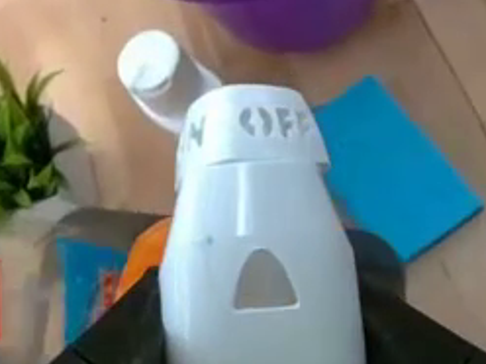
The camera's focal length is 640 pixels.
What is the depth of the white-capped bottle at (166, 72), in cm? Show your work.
Real size ≈ 2.9 cm
Opposite edges: (137, 104), (186, 51)
Size in the image = √((186 - 137)² + (104 - 51)²) = 72 px
Distance = focal length × real size / size in the image = 640 × 2.9 / 72 = 25.8 cm
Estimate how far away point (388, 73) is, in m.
0.394
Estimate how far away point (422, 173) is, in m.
0.356
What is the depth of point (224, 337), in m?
0.074
